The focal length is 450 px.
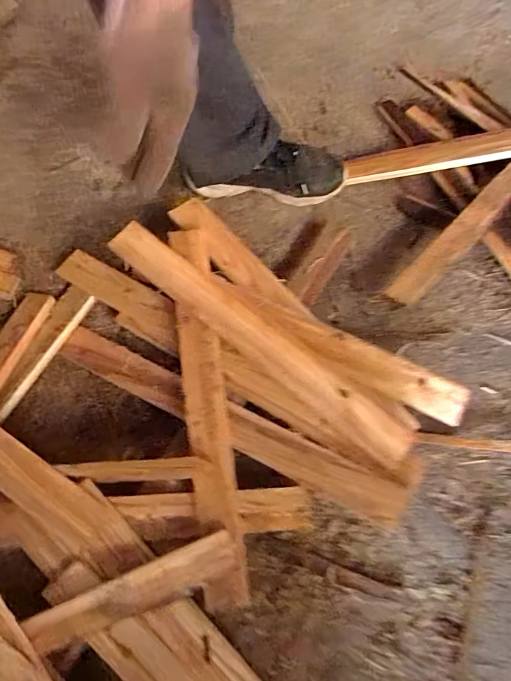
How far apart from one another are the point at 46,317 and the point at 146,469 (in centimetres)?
31.4

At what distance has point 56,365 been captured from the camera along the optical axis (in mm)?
704

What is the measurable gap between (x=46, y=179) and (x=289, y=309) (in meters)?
0.542

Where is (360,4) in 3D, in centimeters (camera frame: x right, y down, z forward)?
(24.1, -77.6, 104.1)

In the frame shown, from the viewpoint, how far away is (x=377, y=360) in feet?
1.968

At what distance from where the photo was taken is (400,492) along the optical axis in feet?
1.802

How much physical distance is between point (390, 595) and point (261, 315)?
0.410 m

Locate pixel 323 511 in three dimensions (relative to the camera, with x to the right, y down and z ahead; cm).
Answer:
(9.4, 23.5, 62.0)

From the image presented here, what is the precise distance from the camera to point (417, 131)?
2.651 feet

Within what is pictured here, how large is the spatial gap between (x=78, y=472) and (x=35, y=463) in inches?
2.01

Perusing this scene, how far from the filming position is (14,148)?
0.866 metres

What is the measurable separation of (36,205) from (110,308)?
26.9cm

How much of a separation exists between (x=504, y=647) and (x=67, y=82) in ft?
3.964

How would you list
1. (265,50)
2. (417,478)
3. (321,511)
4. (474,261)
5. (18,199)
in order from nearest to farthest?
(417,478) → (321,511) → (474,261) → (18,199) → (265,50)

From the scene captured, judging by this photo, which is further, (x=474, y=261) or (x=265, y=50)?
(x=265, y=50)

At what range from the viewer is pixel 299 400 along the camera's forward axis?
591 millimetres

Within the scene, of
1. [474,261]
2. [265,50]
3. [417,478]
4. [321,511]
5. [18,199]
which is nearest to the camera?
[417,478]

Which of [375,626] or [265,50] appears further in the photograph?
[265,50]

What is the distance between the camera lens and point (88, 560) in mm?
547

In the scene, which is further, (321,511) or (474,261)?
(474,261)

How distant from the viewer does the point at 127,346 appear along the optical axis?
2.262 feet

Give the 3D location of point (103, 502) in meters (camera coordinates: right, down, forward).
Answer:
(-0.188, 0.199, 0.556)

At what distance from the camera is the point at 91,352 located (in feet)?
2.283
